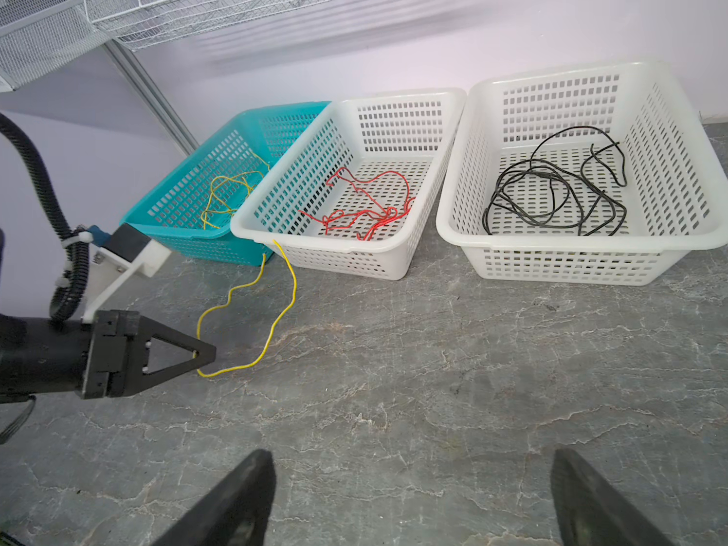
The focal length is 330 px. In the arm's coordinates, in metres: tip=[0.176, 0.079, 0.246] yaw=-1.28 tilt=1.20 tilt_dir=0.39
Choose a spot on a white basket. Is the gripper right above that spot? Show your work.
White basket: pixel (677, 197)
Spot straight below the gripper: (476, 543)
Gap right in the image ≈ 0.253 m
Gap up in the image ≈ 0.264 m
Image right, in the arm's axes = (cos(yaw), sin(yaw)) = (cos(-1.28), sin(-1.28)) = (0.287, -0.958)
Image up, in the arm's axes = (-sin(yaw), cos(yaw)) = (0.958, 0.287)
Move = gap right × image right + gap up × image up = 0.253 × (0.287, -0.958) + 0.264 × (0.958, 0.287) = (0.326, -0.167) m
Target = tip + move = (0.176, 0.079) + (0.326, -0.167) = (0.502, -0.088) m
Distance to move = √(0.326² + (-0.167)²) = 0.366 m
Lined up (within 0.02 m)? 0.366 ≥ 0.02, so no
